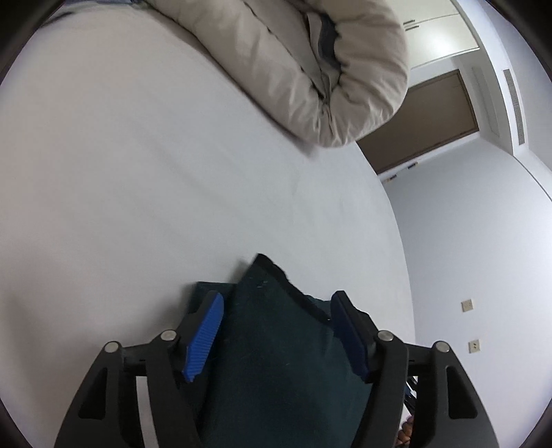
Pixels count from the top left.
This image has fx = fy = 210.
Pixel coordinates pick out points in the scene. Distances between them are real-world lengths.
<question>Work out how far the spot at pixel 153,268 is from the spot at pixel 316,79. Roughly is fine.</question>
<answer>About 42cm, straight-line.</answer>
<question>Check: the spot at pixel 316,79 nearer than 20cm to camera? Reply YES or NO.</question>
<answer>NO</answer>
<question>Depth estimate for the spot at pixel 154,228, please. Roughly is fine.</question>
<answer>14cm or so.</answer>
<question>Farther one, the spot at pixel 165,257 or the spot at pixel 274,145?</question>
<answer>The spot at pixel 274,145, it's more distant.</answer>
